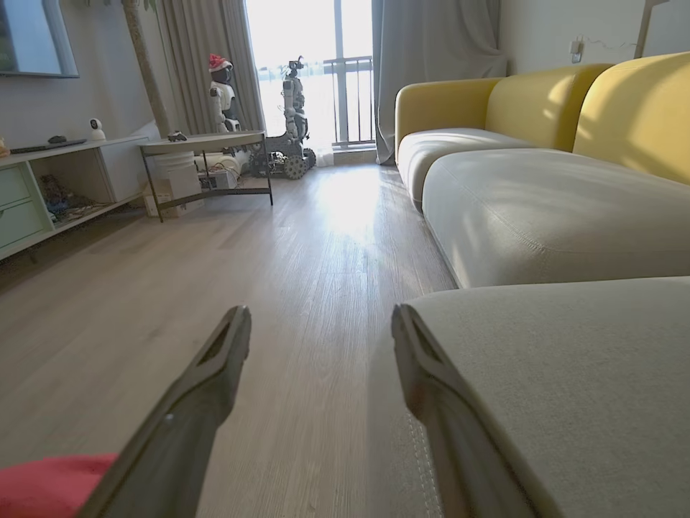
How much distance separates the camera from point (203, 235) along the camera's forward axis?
1.85 meters

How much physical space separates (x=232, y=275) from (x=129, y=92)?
212.9 centimetres

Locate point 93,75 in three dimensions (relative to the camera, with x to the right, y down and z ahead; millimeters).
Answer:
(-1690, -1236, 2240)

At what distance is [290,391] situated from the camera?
31.30 inches

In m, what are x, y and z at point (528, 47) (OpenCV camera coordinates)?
(1.261, -1.454, 2.520)

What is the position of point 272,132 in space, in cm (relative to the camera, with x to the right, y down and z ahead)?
(-71.4, -124.5, 347.1)

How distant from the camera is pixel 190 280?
4.431 ft

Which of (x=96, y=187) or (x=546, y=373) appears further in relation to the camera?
(x=96, y=187)

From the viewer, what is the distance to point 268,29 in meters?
3.32

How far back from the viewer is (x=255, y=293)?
123.1 cm

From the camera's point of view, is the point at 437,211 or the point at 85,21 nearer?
the point at 437,211

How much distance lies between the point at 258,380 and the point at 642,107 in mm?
1331

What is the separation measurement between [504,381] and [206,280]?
1225mm

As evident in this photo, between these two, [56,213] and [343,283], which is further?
[56,213]

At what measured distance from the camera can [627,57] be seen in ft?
5.12

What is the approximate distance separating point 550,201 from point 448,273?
52.9 cm

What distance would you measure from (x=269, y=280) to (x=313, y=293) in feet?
0.67

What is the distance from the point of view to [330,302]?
1147 millimetres

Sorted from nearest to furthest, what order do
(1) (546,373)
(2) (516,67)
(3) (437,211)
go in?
(1) (546,373) → (3) (437,211) → (2) (516,67)

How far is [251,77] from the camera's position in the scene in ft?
10.79

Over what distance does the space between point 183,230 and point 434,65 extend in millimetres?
2552

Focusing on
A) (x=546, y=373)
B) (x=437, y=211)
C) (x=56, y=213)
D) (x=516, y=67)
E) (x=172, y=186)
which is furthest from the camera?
(x=516, y=67)

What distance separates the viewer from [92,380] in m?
0.85
